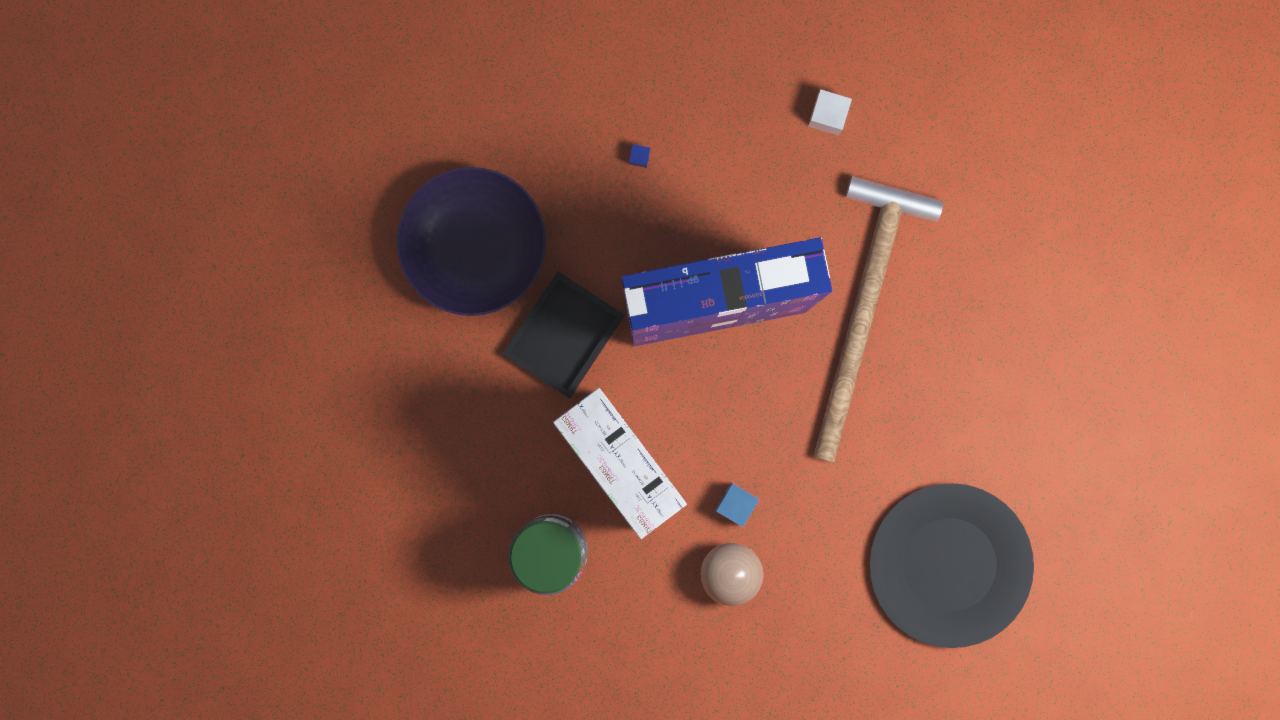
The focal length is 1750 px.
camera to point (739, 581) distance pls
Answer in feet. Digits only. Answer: 6.4
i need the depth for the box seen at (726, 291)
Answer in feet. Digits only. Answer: 5.7
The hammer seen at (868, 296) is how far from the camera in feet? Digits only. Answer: 6.6
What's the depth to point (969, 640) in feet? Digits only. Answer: 6.6
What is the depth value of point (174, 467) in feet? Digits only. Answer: 6.7
